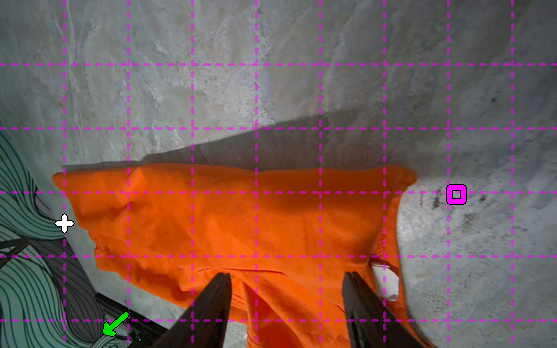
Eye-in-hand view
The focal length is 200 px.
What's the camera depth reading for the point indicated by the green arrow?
25.0in
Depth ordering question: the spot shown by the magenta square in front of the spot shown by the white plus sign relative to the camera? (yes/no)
yes
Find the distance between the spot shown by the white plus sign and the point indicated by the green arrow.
15.6in
